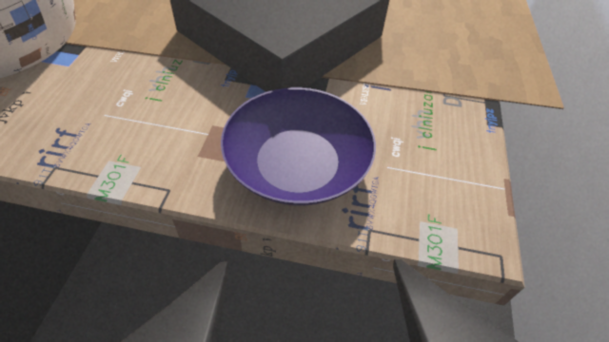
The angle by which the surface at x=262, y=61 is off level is 90°.
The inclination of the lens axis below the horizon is 52°.
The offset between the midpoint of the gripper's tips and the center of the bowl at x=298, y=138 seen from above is 9 cm.
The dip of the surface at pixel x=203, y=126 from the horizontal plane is 0°.
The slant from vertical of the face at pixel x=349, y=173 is 54°.
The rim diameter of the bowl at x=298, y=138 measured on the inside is 8 cm.
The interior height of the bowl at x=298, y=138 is 2 cm.
